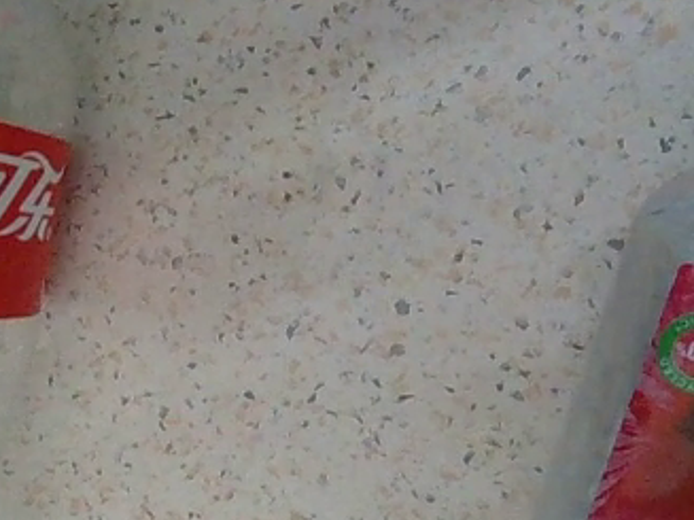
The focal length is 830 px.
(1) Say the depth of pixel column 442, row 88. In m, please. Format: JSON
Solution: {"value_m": 0.198}
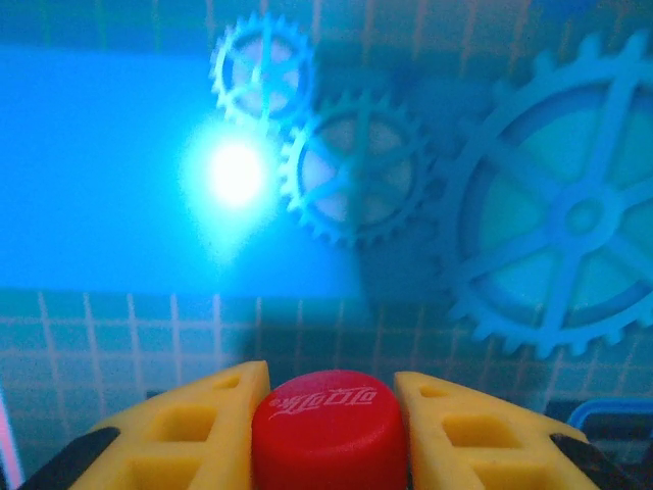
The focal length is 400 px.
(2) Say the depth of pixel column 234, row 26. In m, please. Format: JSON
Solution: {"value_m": 0.282}
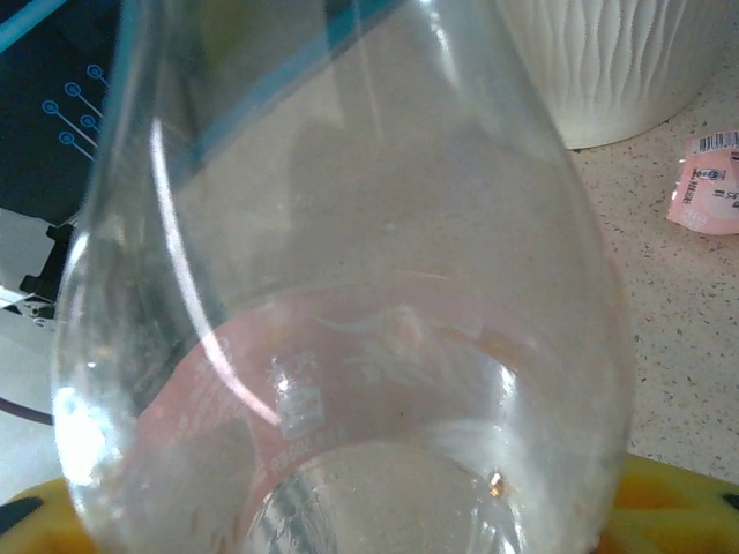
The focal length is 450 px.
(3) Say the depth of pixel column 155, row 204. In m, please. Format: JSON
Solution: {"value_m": 0.261}
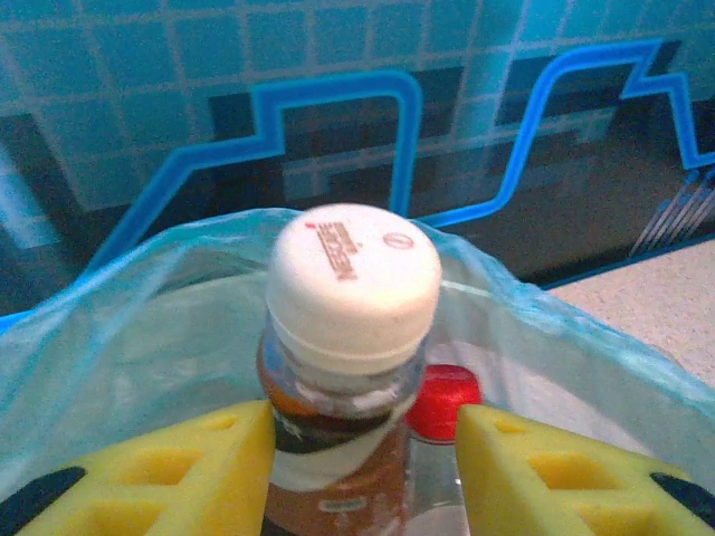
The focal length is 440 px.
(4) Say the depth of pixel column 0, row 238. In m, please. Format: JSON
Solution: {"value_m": 0.262}
